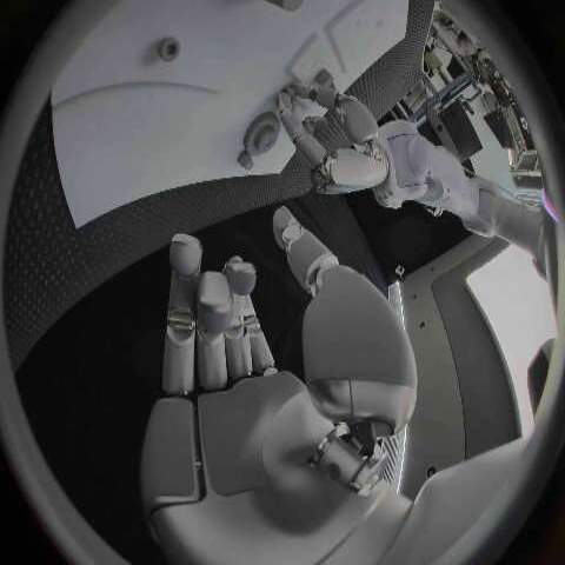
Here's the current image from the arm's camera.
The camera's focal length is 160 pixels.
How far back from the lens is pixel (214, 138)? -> 152 mm
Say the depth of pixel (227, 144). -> 175 mm
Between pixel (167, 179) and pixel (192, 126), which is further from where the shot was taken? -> pixel (167, 179)
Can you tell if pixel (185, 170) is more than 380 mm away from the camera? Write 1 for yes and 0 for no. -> 0
